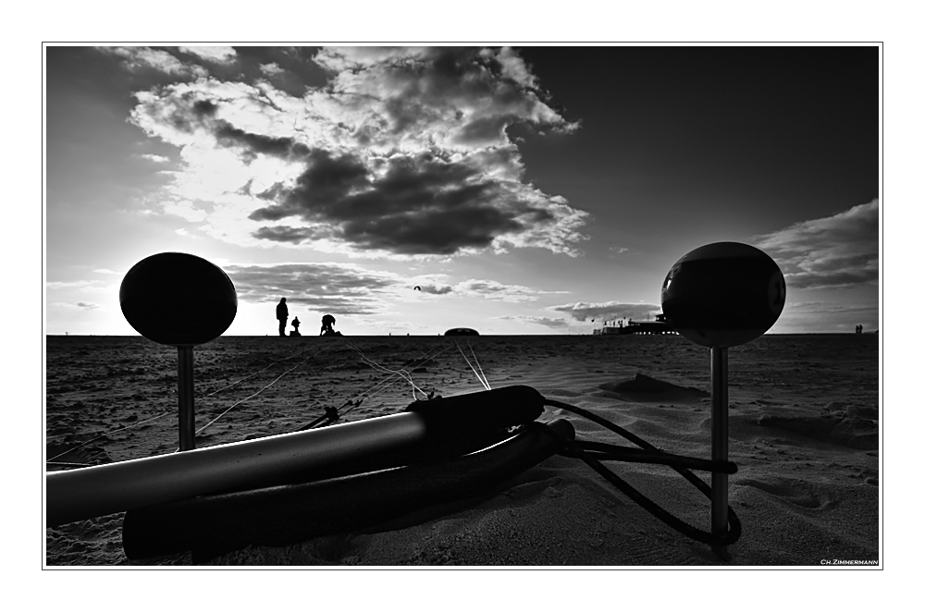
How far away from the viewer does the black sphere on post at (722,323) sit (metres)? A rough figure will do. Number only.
0.27
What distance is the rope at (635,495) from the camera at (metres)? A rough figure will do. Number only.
0.31
